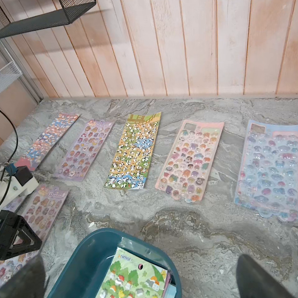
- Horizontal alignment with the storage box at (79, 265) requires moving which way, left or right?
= left
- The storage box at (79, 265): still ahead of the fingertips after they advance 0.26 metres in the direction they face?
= no
